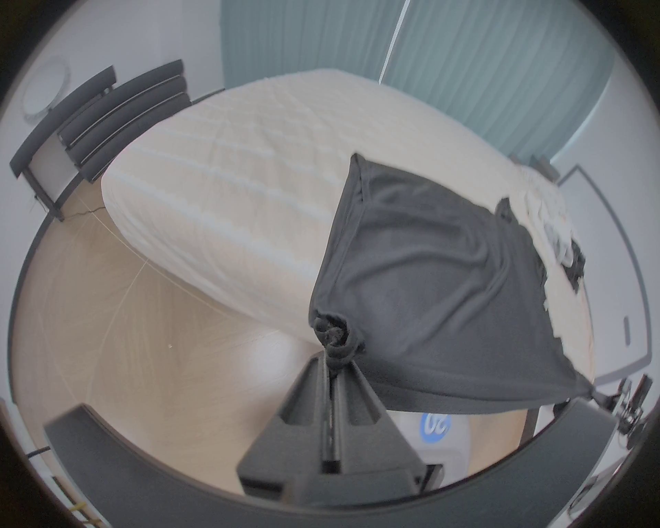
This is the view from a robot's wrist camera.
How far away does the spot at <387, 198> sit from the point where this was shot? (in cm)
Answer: approx. 26 cm
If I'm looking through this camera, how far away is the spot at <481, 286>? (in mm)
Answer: approx. 222 mm
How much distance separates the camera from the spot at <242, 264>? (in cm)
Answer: approx. 20 cm
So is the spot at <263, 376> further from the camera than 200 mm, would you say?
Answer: yes
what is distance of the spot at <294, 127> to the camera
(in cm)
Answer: approx. 32 cm
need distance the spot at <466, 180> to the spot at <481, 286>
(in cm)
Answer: approx. 35 cm
